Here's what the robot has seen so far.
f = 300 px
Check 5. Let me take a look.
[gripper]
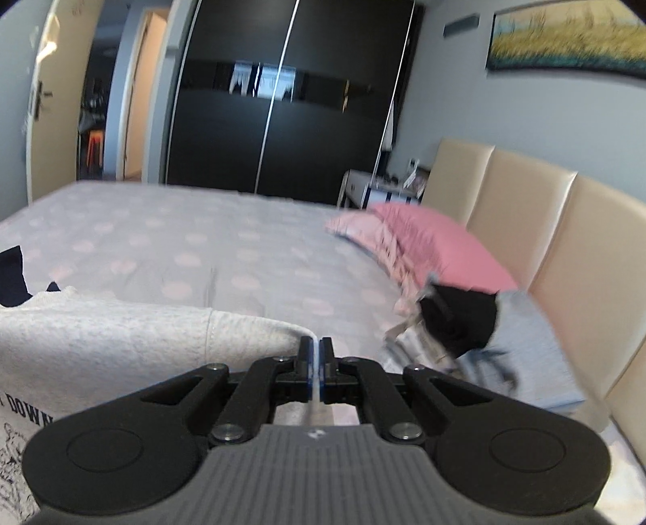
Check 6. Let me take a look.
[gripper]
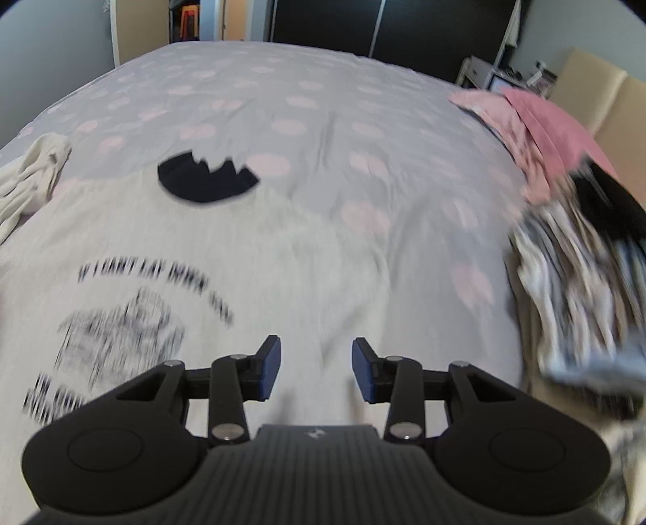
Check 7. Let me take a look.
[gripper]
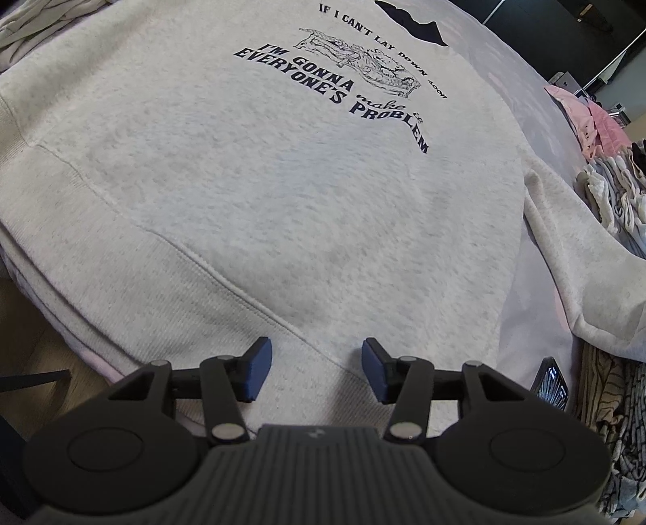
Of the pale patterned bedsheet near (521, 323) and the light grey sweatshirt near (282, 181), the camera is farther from the pale patterned bedsheet.
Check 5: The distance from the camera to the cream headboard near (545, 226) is 0.825 m.
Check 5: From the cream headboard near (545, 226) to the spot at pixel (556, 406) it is 0.806 m.
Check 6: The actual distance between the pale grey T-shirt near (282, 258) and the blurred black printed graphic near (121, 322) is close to 0.200 m.
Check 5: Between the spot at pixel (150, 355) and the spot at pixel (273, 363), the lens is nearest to the spot at pixel (273, 363).
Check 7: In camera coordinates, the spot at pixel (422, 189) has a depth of 0.221 m.
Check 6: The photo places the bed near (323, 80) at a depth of 0.782 m.
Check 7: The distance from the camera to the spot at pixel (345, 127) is 0.225 m.
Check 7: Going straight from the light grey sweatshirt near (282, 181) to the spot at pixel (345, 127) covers 0.085 m.
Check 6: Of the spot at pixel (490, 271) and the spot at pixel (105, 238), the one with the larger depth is the spot at pixel (490, 271).
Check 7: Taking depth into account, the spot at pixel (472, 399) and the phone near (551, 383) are 0.284 m apart.
